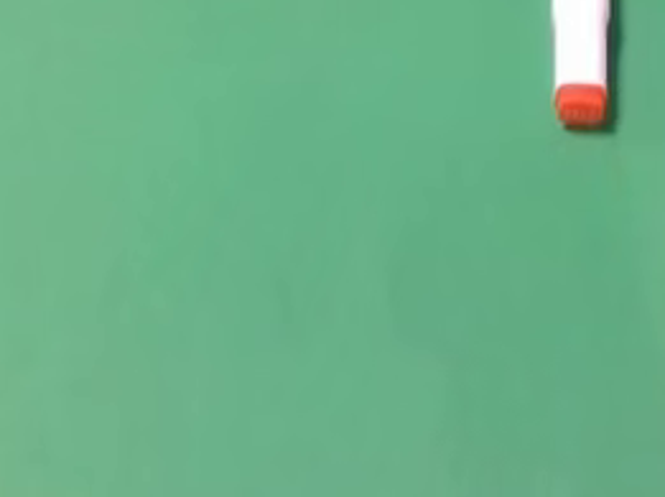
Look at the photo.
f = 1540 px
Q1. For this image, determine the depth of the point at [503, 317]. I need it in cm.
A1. The range from the camera to the point at [503, 317] is 38.2 cm.

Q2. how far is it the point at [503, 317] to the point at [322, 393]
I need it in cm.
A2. Going straight from the point at [503, 317] to the point at [322, 393] covers 4.8 cm.

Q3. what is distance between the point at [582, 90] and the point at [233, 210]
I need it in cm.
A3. The Euclidean distance from the point at [582, 90] to the point at [233, 210] measures 9.5 cm.

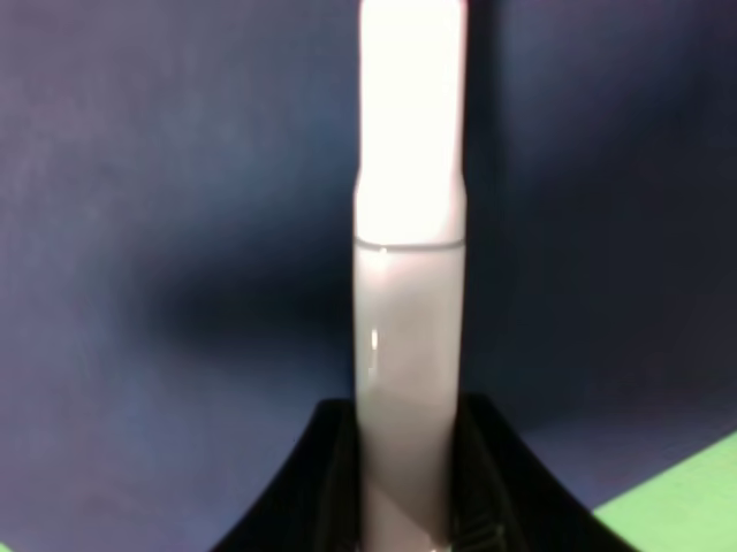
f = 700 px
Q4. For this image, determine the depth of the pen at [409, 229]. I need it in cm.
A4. The range from the camera to the pen at [409, 229] is 9.8 cm.

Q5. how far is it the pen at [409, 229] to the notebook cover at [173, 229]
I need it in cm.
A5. Going straight from the pen at [409, 229] to the notebook cover at [173, 229] covers 4.8 cm.

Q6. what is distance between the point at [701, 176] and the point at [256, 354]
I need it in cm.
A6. The Euclidean distance from the point at [701, 176] to the point at [256, 354] measures 8.6 cm.

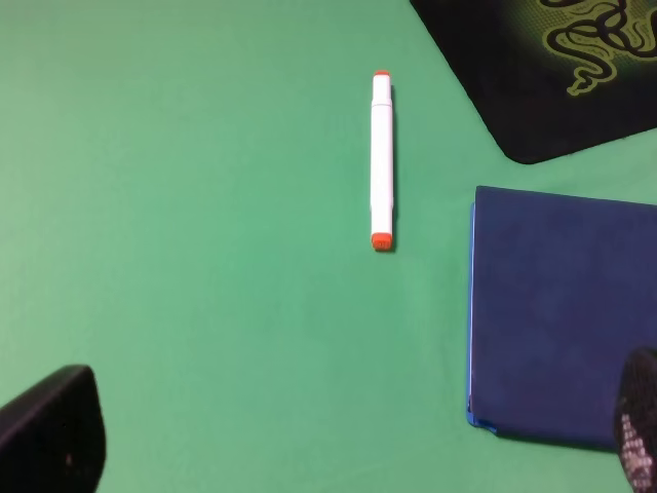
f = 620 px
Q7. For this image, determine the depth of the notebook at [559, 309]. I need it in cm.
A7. The range from the camera to the notebook at [559, 309] is 37.3 cm.

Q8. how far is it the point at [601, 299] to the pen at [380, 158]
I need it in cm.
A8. Going straight from the point at [601, 299] to the pen at [380, 158] covers 16.7 cm.

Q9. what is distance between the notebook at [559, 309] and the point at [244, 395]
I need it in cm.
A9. The Euclidean distance from the notebook at [559, 309] to the point at [244, 395] measures 19.2 cm.

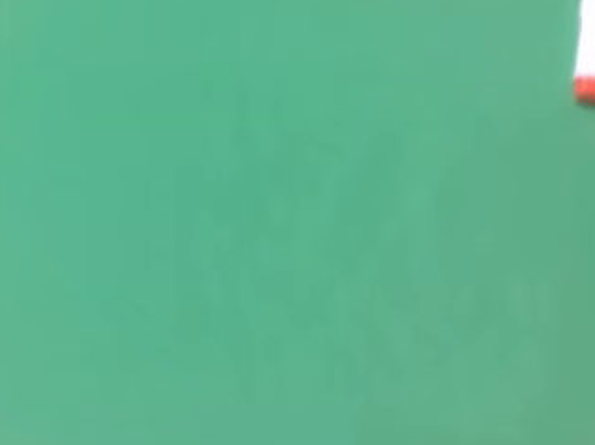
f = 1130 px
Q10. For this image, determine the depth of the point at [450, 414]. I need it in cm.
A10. The range from the camera to the point at [450, 414] is 40.0 cm.

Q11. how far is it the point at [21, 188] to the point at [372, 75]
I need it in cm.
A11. Going straight from the point at [21, 188] to the point at [372, 75] covers 14.0 cm.

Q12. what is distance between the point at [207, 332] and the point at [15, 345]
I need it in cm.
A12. The Euclidean distance from the point at [207, 332] to the point at [15, 345] measures 7.1 cm.

